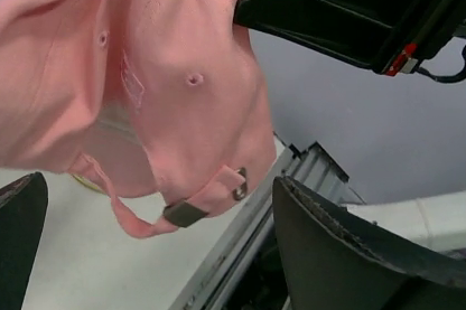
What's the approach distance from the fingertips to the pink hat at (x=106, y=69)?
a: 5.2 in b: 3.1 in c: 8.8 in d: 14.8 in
b
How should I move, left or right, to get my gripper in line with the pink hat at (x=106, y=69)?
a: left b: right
a
